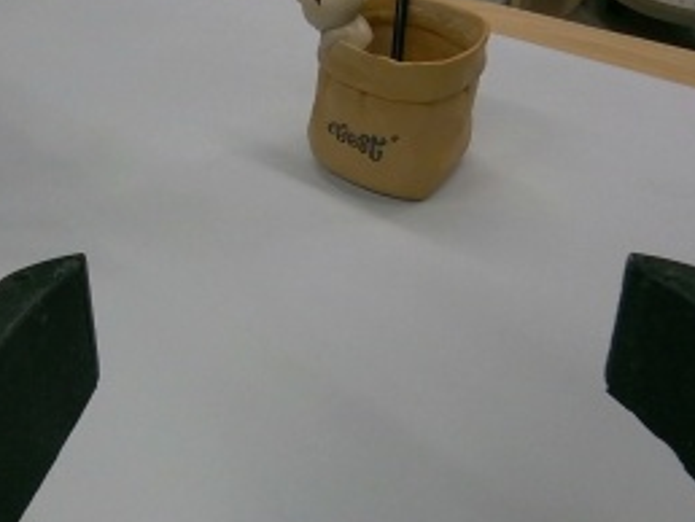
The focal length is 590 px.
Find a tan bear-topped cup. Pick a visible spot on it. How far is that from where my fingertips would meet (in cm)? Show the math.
Where the fingertips would meet: at (343, 275), depth ≈ 11.2 cm
Tan bear-topped cup: at (391, 111), depth ≈ 26.3 cm
Forward = object depth - fingertip depth = 26.3 - 11.2 = 15.1 cm
Right of the fingertips ≈ 3.4 cm
Down from the fingertips ≈ -6.5 cm
Straight-line distance = √(forward² + right² + down²) = √(15.1² + 3.4² + (-6.5)²) = 16.8 cm
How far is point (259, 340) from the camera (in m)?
0.241
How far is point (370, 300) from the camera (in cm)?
25.3
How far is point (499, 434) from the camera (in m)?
0.206
